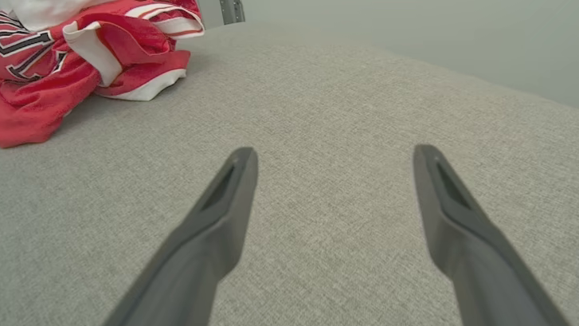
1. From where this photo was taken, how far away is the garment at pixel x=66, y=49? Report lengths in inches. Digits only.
13.3
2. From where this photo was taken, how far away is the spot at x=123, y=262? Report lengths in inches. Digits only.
9.1
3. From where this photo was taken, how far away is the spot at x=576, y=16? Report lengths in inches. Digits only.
18.8
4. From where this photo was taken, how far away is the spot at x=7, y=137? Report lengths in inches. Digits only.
13.3
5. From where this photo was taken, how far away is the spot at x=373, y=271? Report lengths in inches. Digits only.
8.0
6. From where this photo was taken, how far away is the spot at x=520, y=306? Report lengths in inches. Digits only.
2.5
